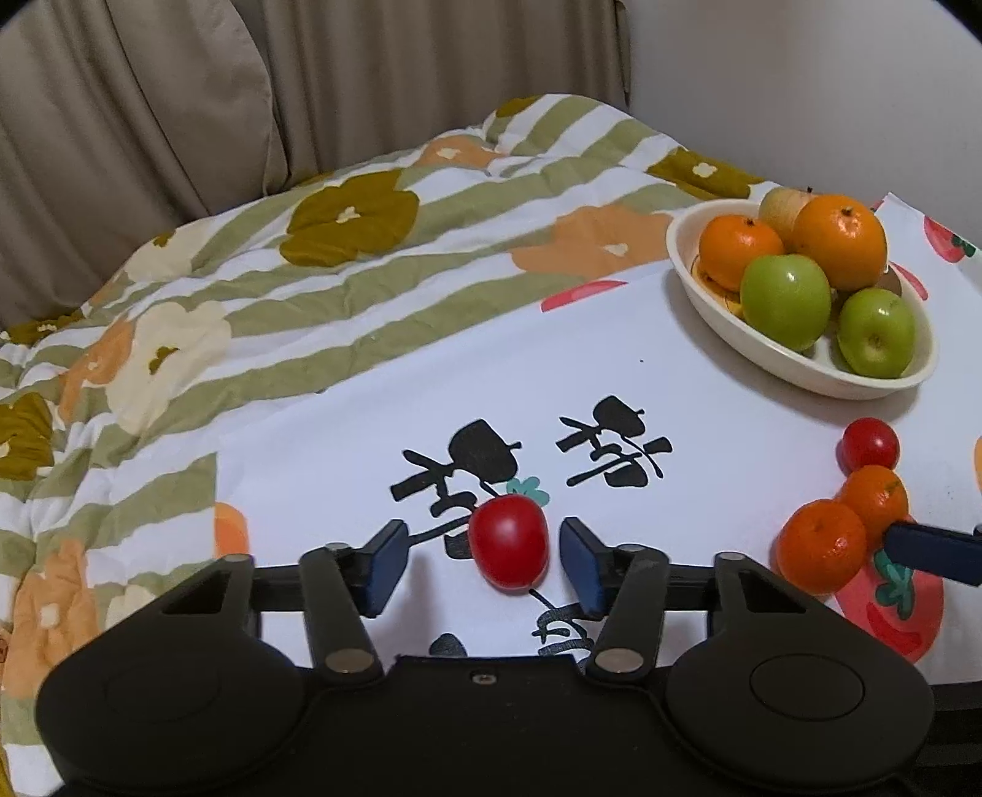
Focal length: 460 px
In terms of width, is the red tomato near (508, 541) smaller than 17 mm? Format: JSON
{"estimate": false}
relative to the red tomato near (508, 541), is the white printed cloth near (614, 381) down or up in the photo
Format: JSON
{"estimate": "up"}
